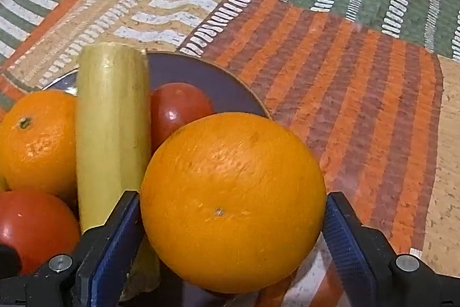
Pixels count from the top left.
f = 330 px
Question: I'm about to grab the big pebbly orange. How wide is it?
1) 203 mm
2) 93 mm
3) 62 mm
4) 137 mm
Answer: 3) 62 mm

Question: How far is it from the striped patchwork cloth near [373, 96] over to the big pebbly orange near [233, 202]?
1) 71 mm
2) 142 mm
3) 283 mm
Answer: 2) 142 mm

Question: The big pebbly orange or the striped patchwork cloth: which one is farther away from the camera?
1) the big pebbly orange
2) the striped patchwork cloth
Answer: 2) the striped patchwork cloth

